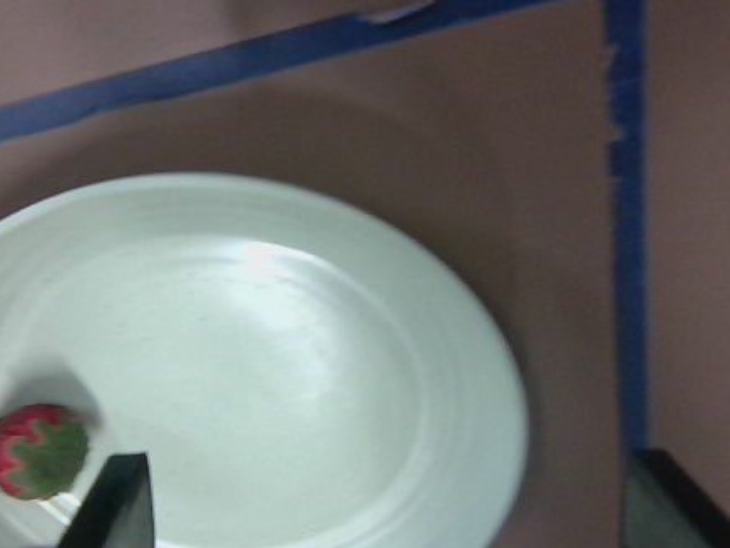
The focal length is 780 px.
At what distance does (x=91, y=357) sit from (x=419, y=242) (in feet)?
0.356

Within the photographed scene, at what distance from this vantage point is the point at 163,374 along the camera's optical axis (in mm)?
247

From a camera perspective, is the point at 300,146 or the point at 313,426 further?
the point at 313,426

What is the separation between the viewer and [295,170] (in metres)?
0.218

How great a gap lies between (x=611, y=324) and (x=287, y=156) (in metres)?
0.115

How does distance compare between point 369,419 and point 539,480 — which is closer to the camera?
point 369,419

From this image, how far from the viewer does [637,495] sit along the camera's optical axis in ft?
0.456

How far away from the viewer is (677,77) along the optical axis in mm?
208

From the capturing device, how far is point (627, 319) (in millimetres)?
248

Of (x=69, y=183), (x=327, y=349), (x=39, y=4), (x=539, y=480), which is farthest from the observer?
(x=539, y=480)

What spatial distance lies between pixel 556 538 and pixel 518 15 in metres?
0.198

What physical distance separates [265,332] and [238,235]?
38 millimetres

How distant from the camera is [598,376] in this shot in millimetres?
259

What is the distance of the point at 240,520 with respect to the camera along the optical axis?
0.923 ft

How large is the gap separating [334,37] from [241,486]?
0.519ft

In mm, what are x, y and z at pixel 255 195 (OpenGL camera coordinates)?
(-28, 20, -197)

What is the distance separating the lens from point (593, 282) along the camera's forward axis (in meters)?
0.240

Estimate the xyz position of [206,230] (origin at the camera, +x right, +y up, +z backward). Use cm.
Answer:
(-4.3, 1.2, -21.3)

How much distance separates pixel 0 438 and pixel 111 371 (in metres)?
0.041

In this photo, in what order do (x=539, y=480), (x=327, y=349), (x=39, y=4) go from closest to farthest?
1. (x=39, y=4)
2. (x=327, y=349)
3. (x=539, y=480)

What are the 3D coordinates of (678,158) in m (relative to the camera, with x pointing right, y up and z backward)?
(0.086, 0.032, -0.220)

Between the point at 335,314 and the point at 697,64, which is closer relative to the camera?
the point at 697,64

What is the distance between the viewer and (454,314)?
221 mm
